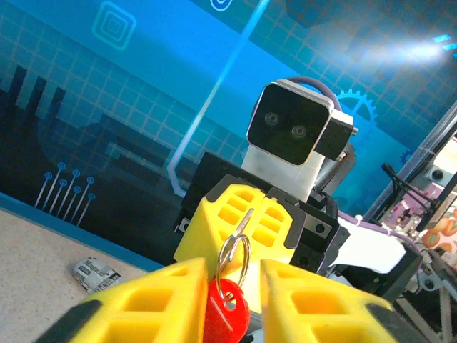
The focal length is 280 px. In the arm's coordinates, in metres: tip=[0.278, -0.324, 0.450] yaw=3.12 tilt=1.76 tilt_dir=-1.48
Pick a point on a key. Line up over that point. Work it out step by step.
Key: pixel (226, 324)
Where the gripper would land: (218, 294)
Offset right in the image ≈ 0.006 m
Offset up in the image ≈ -0.006 m
Image right, in the arm's axes = (cos(yaw), sin(yaw)) = (cos(3.12), sin(3.12)) = (-1.000, 0.022)
Image up, in the arm's axes = (-sin(yaw), cos(yaw)) = (-0.022, -1.000)
Move = offset right × image right + offset up × image up = 0.006 × (-1.000, 0.022) + (-0.006) × (-0.022, -1.000) = (-0.006, 0.006) m
New position = tip + move = (0.278, -0.324) + (-0.006, 0.006) = (0.272, -0.318) m
Length of the move = √((-0.006)² + 0.006²) = 0.008 m
Lined up before the move (within 0.02 m)? 0.008 < 0.02, so yes
